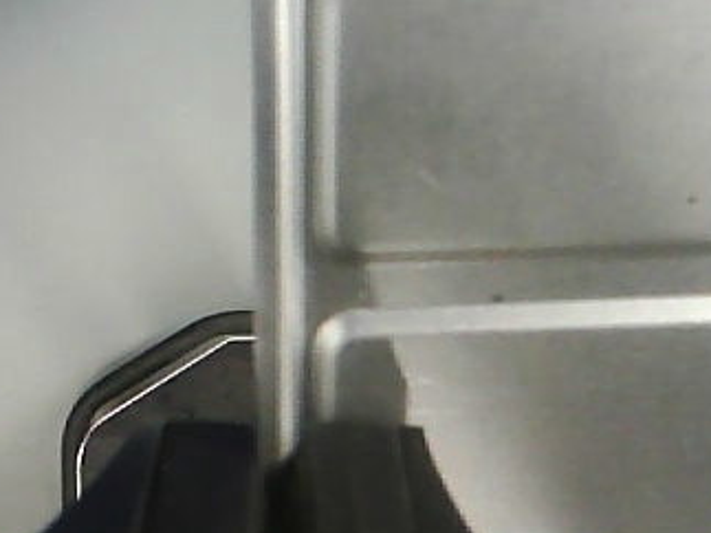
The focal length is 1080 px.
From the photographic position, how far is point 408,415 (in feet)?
0.454

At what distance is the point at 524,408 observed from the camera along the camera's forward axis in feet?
0.465

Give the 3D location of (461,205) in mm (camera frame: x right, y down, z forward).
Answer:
(13, -7, 135)

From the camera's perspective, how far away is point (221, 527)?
0.307 feet

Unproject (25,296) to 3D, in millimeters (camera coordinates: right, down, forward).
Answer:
(-275, 25, 892)

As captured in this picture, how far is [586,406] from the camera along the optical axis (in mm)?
143

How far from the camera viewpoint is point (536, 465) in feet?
0.479

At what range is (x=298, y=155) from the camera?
0.120m

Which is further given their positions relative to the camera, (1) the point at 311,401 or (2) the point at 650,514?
(2) the point at 650,514

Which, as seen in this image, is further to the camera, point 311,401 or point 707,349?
point 707,349

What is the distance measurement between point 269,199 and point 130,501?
0.037 meters

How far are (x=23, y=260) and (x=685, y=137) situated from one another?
32.21 inches

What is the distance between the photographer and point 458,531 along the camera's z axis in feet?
0.317

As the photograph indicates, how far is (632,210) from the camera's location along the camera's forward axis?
0.456ft

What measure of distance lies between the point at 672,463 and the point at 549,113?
0.051 metres

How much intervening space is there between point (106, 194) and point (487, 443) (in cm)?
79.1

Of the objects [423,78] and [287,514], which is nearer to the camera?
[287,514]

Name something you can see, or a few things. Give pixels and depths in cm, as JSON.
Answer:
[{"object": "tray", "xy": [637, 120], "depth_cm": 13.5}]
